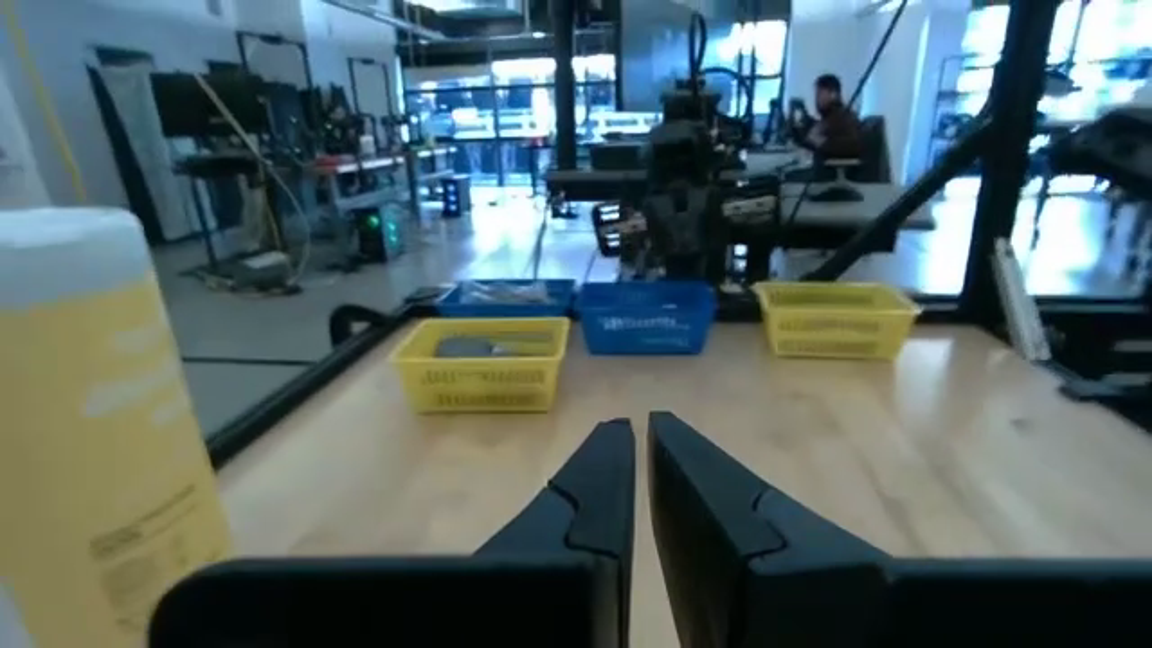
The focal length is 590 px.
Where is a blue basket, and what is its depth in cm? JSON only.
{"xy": [641, 317], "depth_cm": 63.2}
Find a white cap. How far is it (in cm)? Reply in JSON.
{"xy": [74, 251], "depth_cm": 22.8}
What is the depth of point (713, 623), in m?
0.070
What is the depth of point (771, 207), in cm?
57.8
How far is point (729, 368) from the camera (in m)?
0.603
